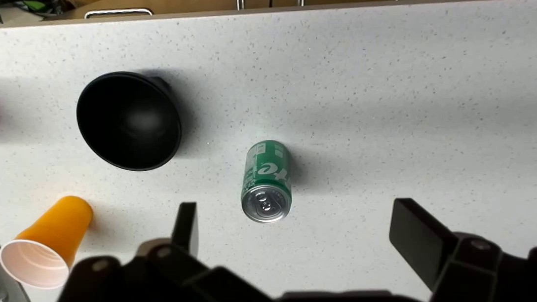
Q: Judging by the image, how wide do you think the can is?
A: 2.1 inches
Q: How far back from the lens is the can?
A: 15.2 inches
